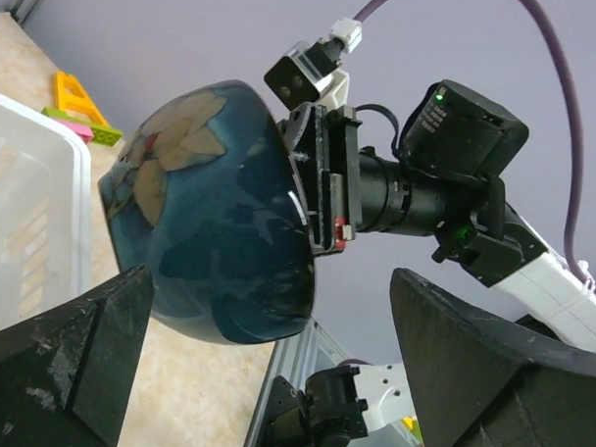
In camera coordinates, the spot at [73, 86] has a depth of 66.9 centimeters.
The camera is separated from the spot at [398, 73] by 67.7 centimeters.
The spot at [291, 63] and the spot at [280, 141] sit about 17.7 centimeters from each other.
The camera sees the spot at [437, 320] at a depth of 10.9 centimeters.
